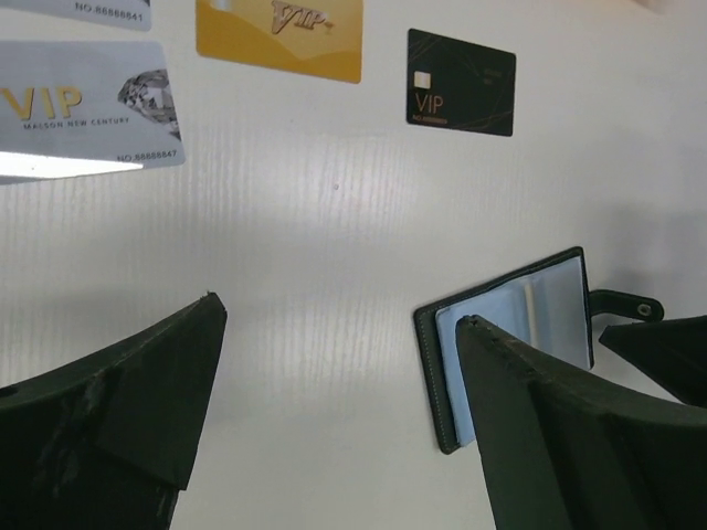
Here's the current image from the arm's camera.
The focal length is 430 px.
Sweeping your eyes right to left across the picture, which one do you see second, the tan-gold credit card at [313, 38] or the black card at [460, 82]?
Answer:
the tan-gold credit card
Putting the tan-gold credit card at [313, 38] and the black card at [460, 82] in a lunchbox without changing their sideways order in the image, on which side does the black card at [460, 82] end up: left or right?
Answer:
right
